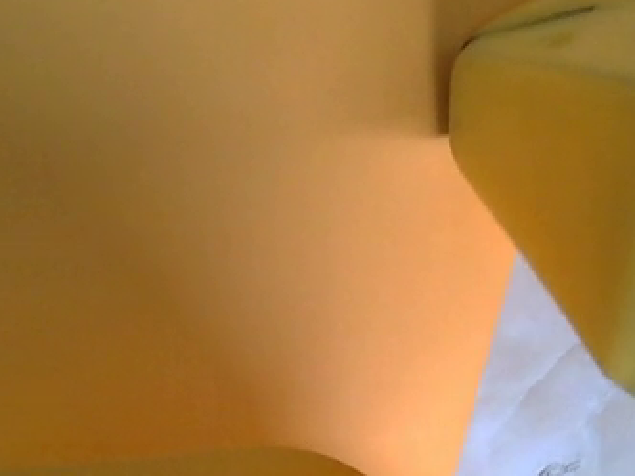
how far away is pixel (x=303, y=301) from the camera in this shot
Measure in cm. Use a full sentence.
Measured from the camera, pixel (x=303, y=301) is 9.3 cm away.

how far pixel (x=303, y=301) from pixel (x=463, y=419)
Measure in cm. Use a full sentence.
The estimated distance from pixel (x=463, y=419) to pixel (x=303, y=301) is 4.3 cm.

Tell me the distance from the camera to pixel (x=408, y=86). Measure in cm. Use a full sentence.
The depth of pixel (x=408, y=86) is 9.1 cm.

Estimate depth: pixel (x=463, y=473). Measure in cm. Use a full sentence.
The distance between the camera and pixel (x=463, y=473) comes out to 12.6 cm.

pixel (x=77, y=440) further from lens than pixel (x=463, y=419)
no

